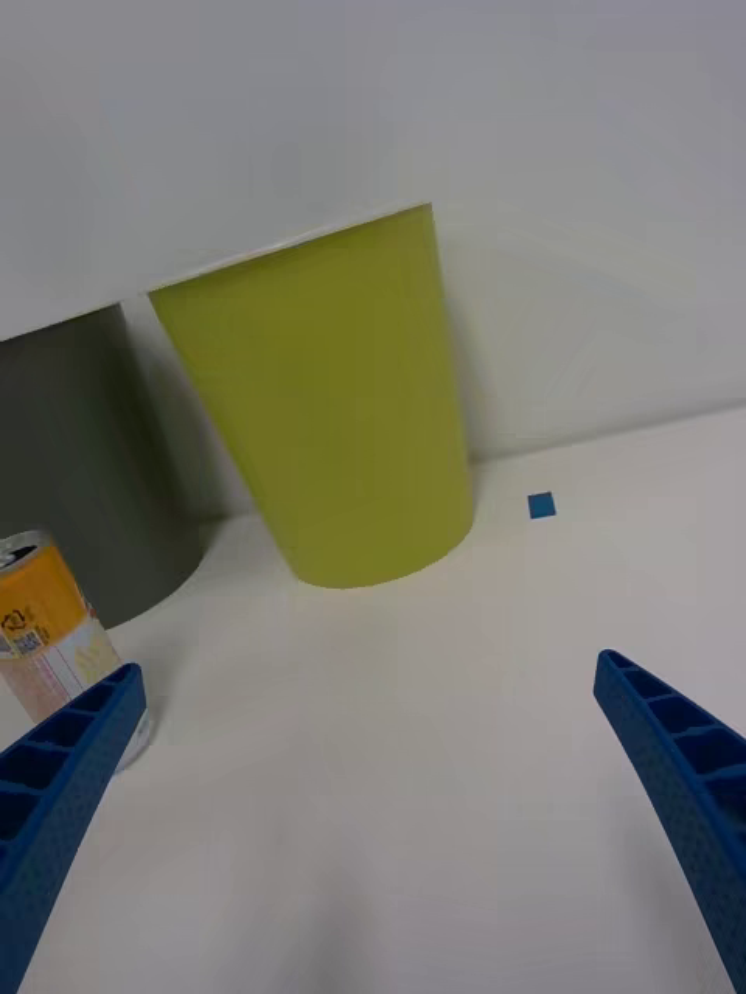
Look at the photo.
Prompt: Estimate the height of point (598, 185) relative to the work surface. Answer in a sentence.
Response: It's 204 millimeters up.

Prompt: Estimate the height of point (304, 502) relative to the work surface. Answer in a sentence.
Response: It's 74 millimeters up.

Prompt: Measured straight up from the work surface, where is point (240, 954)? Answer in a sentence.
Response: Its height is 0 millimeters.

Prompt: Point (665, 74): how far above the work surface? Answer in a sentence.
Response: It's 261 millimeters up.

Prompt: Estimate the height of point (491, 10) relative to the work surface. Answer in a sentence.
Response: Its height is 333 millimeters.

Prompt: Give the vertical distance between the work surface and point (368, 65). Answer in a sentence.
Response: Its height is 327 millimeters.

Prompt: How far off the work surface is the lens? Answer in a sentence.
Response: It's 231 millimeters up.

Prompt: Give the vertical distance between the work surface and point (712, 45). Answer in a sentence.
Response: Its height is 268 millimeters.

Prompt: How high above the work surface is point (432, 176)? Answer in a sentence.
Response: Its height is 244 millimeters.

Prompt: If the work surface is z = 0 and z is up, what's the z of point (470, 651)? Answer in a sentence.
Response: Its height is 0 millimeters.

